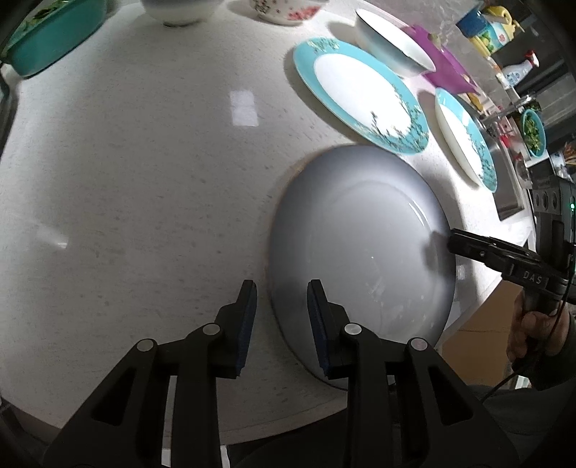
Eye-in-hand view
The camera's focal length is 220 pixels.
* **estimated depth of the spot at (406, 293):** 20.2cm
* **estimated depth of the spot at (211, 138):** 17.7cm
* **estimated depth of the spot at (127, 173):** 14.8cm
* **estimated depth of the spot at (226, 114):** 18.4cm
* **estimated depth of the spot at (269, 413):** 14.3cm
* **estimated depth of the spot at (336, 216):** 19.1cm
